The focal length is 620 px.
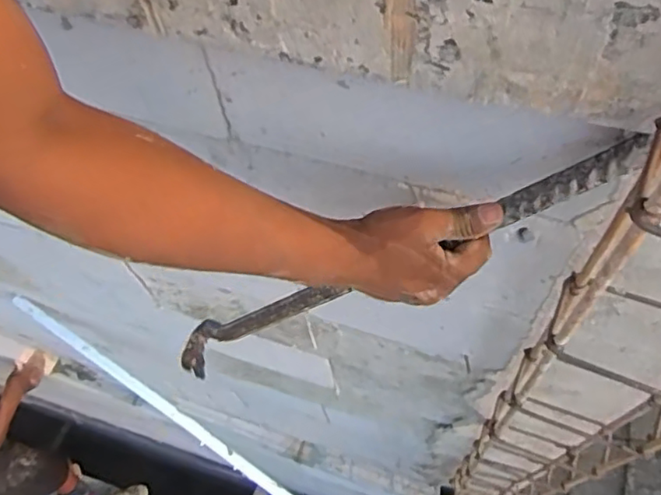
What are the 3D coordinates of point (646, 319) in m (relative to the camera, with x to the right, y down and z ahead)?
(0.299, 0.068, 0.573)

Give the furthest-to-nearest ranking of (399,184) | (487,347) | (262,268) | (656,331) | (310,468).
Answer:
(310,468)
(487,347)
(656,331)
(399,184)
(262,268)

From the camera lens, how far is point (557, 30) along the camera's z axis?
0.949ft

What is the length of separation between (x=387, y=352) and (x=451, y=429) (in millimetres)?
364

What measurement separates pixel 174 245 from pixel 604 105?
0.244 meters

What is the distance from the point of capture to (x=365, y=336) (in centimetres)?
91.2

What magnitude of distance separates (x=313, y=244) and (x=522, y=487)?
3.937ft

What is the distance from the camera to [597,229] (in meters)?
0.470

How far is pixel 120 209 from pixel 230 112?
21.7cm

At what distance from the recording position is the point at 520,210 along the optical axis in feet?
1.342

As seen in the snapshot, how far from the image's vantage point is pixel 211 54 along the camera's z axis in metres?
0.444

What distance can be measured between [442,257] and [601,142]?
0.127 metres

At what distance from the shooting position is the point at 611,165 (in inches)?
14.37

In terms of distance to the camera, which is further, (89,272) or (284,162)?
(89,272)

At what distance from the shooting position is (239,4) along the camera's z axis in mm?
351

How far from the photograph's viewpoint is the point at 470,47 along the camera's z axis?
1.043 ft

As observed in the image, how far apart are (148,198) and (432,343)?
0.592 metres

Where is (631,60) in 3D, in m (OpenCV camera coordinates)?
(0.146, -0.091, 0.291)

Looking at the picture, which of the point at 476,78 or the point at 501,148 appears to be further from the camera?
the point at 501,148

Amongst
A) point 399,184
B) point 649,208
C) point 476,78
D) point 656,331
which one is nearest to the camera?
point 649,208

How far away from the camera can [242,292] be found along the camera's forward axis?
3.109 ft

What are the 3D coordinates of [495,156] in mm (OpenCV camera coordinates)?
(119, -66, 439)

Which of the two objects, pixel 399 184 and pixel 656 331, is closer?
pixel 399 184
